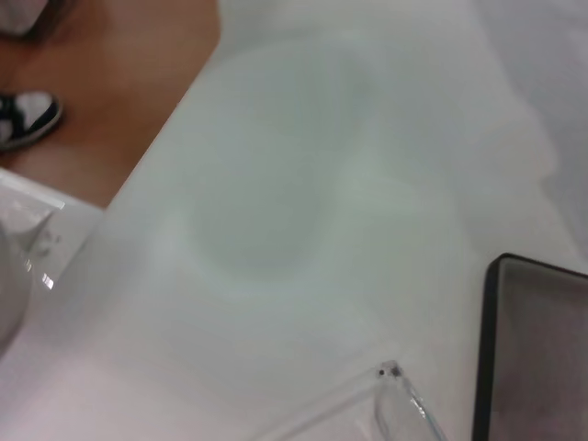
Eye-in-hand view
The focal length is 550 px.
What depth does the camera see the point at (410, 322) at? Roughly is fine.
319 mm
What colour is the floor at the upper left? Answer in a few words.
Reddish brown
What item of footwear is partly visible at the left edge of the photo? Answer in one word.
Shoe
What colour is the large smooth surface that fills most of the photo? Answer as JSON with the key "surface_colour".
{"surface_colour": "white"}
By how much does the camera's distance to the point at (347, 139) exceed its distance to the point at (143, 257)? Roughly is fine.
53 mm
The spot located at (537, 353) closer than 400 mm to the lens? Reply YES or NO.
YES
